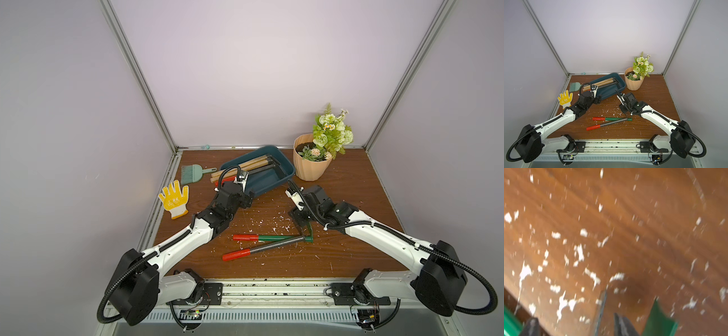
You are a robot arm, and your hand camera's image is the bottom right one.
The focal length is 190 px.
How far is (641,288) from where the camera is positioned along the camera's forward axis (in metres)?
0.235

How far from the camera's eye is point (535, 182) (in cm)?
22.4

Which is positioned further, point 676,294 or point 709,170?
point 709,170

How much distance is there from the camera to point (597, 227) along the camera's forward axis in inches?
9.19

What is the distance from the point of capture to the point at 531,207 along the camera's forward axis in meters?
0.221

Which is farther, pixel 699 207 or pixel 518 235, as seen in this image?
pixel 699 207

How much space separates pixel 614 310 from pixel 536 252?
108 millimetres

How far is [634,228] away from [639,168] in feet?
0.248

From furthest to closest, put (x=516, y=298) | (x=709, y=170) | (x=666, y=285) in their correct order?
(x=709, y=170), (x=666, y=285), (x=516, y=298)

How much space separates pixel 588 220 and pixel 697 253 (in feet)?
0.430

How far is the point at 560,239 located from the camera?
0.223m

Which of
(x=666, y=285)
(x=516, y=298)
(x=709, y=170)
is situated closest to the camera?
(x=516, y=298)

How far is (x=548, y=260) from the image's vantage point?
219 millimetres

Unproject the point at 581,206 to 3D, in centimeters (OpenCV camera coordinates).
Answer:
(-4.3, -5.3, 23.2)

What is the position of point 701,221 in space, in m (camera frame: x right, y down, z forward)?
(0.098, -0.036, 0.256)

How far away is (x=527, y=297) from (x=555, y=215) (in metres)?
0.096

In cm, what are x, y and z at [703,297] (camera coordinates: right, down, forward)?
(9.1, 4.4, 24.6)

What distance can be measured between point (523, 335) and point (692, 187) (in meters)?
0.251

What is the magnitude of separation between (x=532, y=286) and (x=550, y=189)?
116 millimetres

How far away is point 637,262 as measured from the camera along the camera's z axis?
23.7 centimetres

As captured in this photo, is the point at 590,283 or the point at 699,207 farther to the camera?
the point at 699,207

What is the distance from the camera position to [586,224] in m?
0.231

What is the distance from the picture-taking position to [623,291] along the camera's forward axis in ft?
0.758
